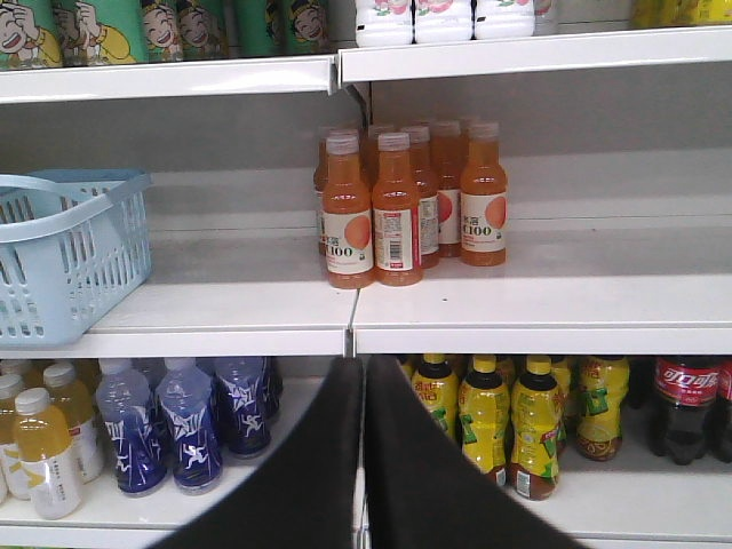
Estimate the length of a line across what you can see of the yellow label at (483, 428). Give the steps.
Real span ≈ 5.5 cm
Edge pixels: (462, 427), (505, 429)
Apparent span = √((505 - 462)² + (429 - 427)²) = 43 px
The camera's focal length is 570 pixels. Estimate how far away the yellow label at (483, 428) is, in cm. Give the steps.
Depth = focal length × real span / apparent span = 570 × 5.5 / 43 = 72.9 cm
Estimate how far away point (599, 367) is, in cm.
78.7
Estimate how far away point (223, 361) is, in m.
0.830
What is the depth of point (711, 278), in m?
0.716
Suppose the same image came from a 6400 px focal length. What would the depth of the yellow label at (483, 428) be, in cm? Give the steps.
Depth = focal length × real span / apparent span = 6400 × 5.5 / 43 = 818.6 cm
